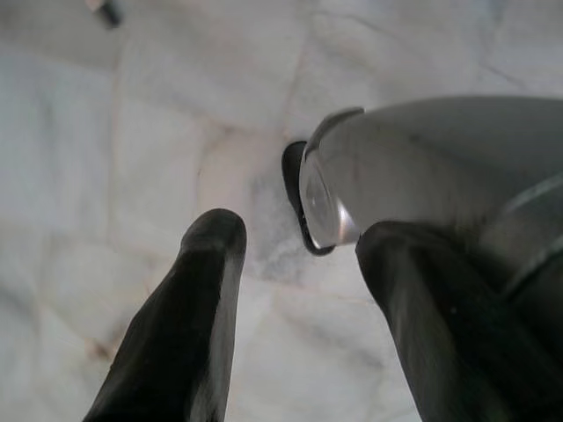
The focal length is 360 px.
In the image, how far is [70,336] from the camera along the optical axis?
2.216 ft

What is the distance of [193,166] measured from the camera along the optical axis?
58.0 centimetres

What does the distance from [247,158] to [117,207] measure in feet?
0.780

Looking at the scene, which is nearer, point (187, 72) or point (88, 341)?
point (187, 72)

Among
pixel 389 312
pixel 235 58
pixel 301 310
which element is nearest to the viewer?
pixel 389 312

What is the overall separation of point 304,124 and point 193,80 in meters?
0.184

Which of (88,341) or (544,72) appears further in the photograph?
(88,341)

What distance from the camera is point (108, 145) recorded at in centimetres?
58.1

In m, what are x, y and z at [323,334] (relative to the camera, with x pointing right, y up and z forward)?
(0.070, -0.224, 0.644)

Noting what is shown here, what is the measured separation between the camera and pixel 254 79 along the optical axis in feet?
1.803

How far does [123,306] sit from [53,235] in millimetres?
175

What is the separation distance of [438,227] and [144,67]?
568 millimetres

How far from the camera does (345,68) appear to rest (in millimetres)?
548

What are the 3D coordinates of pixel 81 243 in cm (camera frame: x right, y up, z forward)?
(-35.5, -5.8, 62.5)

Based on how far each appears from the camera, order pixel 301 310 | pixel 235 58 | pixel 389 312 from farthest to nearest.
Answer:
pixel 301 310 → pixel 235 58 → pixel 389 312

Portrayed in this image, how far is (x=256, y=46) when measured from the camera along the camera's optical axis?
540 millimetres

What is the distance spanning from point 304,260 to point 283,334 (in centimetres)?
14.9

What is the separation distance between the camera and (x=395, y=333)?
0.084 m

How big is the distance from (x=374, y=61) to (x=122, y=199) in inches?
18.22

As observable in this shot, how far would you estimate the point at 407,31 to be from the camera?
54.1 cm

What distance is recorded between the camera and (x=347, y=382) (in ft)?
2.157

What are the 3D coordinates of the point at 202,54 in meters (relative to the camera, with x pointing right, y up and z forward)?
(-0.124, 0.236, 0.543)

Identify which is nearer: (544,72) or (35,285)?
(544,72)
